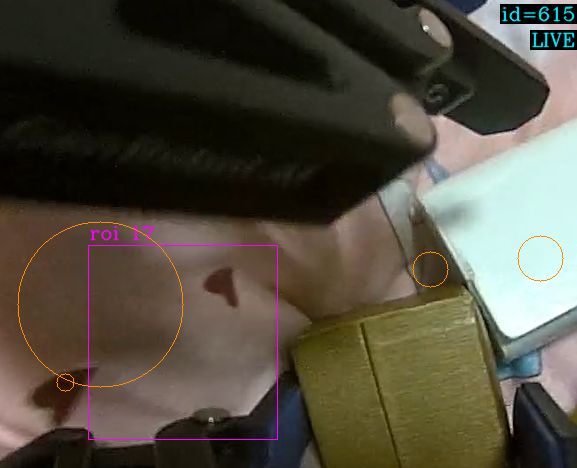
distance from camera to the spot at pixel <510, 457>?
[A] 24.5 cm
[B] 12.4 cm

[B]

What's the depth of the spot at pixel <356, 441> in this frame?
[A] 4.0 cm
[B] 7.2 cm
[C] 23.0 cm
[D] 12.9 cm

[D]

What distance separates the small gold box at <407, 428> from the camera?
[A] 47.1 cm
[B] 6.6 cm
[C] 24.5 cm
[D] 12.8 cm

[D]

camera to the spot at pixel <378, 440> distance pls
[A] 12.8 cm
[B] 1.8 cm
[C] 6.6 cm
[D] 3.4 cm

[A]

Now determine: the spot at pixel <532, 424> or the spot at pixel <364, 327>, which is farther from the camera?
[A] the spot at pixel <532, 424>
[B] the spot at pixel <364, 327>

[B]

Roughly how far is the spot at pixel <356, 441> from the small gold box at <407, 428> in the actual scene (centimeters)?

1.1 cm

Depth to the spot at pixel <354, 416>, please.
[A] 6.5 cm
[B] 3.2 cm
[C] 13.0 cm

[C]

